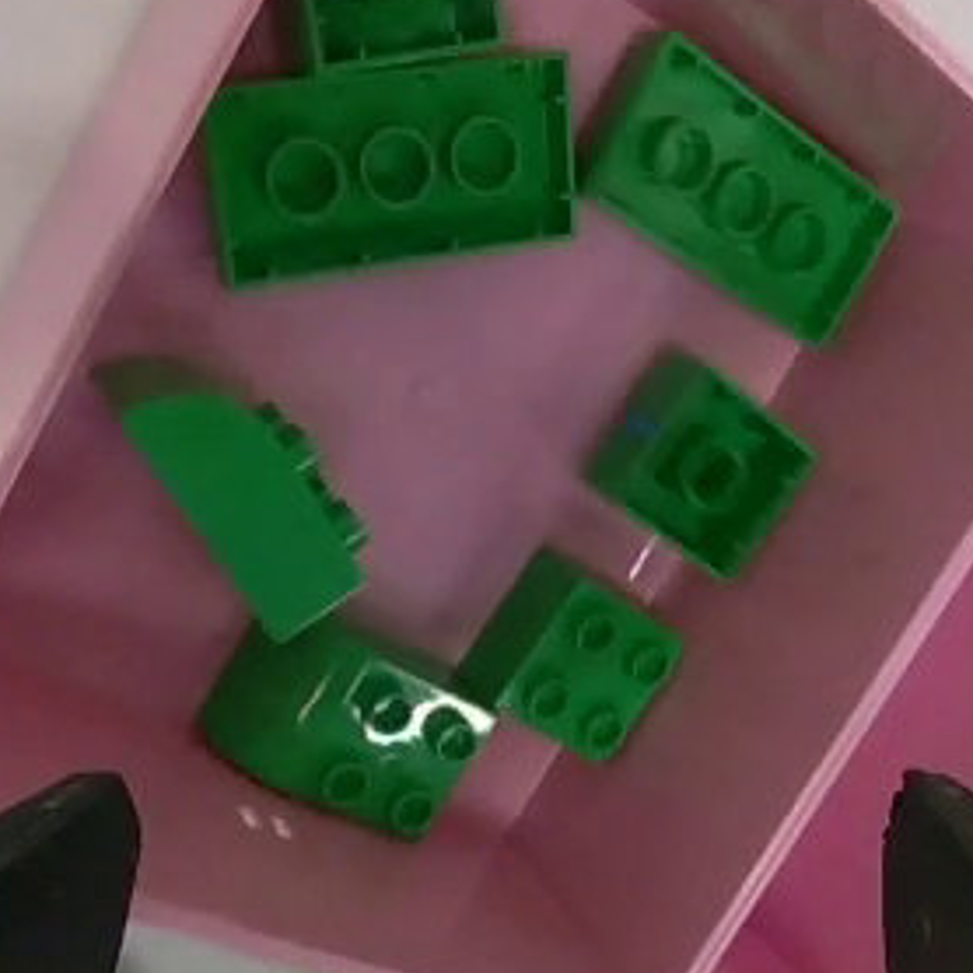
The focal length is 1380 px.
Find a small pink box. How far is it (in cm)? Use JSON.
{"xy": [971, 505], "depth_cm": 23.9}
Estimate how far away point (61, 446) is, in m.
0.236
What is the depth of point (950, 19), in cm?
27.7
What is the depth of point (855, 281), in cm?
26.6
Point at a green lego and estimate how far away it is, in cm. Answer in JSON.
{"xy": [691, 155], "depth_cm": 24.9}
